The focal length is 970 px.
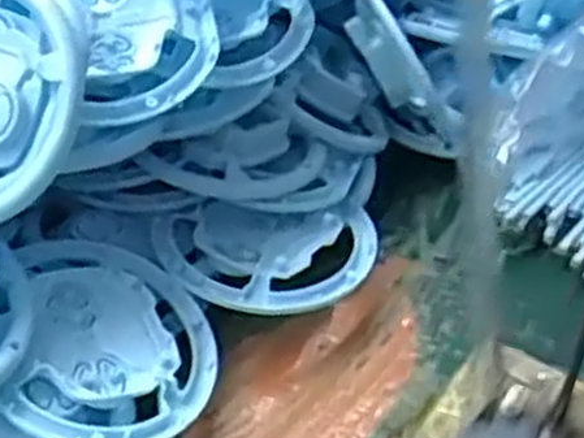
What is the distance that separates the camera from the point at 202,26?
413 millimetres

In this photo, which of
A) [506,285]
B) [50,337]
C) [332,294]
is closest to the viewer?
[50,337]

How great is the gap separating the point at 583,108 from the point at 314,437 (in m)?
0.24

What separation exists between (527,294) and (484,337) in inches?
1.46

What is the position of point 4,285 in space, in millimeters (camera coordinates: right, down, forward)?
(-119, 28, 393)

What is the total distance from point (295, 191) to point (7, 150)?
15.5cm

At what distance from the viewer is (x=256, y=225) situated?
0.48m

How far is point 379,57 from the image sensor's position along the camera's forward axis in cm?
50.3

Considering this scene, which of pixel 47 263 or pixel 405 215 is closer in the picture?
pixel 47 263

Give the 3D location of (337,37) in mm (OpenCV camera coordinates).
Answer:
(26, -105, 558)

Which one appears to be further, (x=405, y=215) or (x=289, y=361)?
(x=405, y=215)

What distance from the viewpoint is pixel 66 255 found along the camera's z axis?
0.43 m

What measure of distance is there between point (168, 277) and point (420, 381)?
0.12 m

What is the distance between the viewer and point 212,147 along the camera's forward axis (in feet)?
1.52

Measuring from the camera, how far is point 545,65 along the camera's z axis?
0.53 metres

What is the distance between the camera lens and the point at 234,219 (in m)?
0.48

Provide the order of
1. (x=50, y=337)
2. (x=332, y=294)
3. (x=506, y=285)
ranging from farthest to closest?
(x=506, y=285), (x=332, y=294), (x=50, y=337)

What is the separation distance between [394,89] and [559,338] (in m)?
0.14

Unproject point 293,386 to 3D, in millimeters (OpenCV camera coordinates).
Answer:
(0, 73, 439)

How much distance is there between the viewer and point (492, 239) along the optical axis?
0.51 metres

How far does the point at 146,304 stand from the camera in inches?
16.58

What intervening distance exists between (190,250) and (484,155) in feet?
0.58
